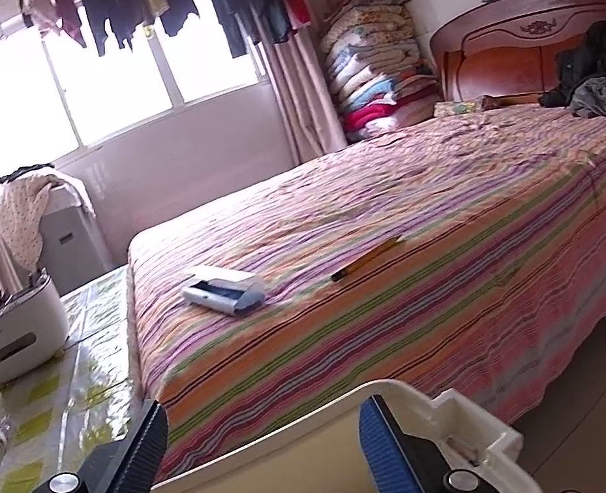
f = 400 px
Question: Estimate how far from the lens pixel (172, 258) is. I need it in millimeters.
Answer: I'd say 919 mm.

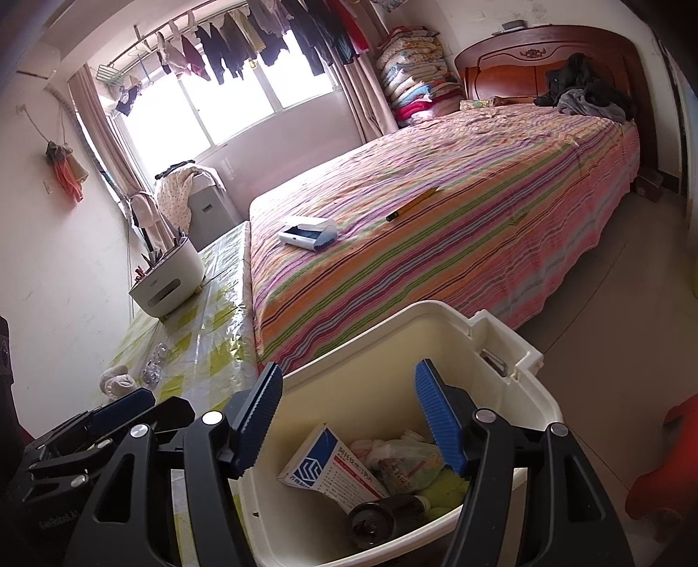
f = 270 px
Question: Estimate how far from the lens pixel (387, 73) is. I need it in millimeters.
Answer: I'd say 1995 mm.

